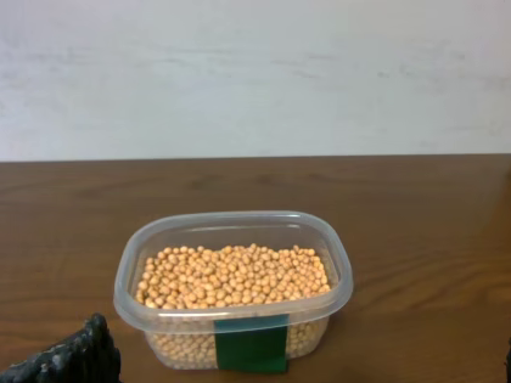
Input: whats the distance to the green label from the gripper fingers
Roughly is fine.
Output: Something like 7 inches.
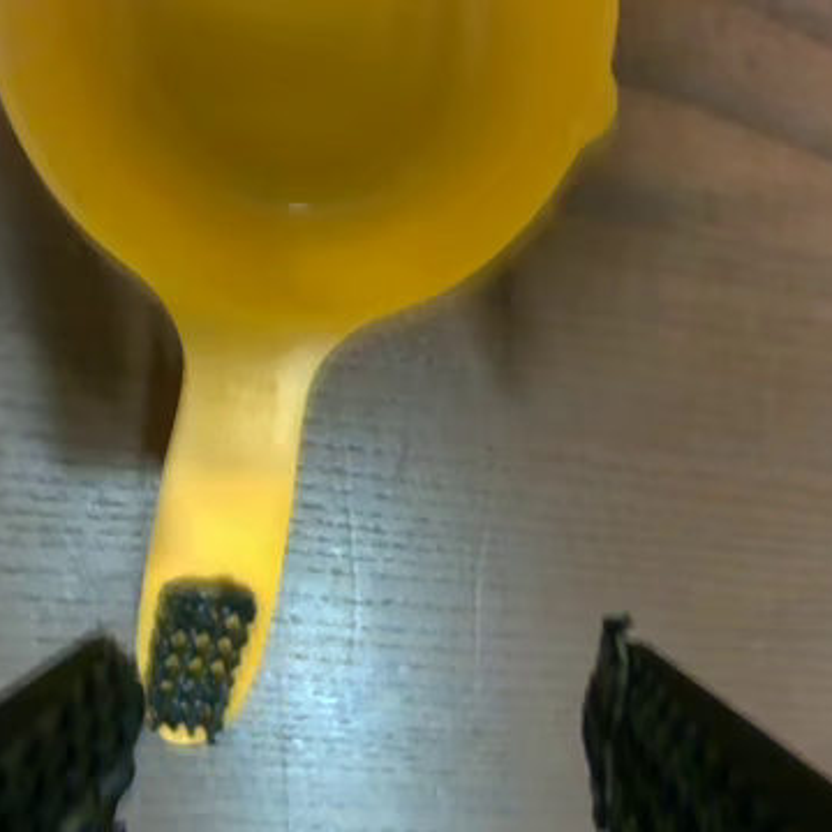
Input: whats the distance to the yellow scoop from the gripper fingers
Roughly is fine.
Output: Something like 3 inches.
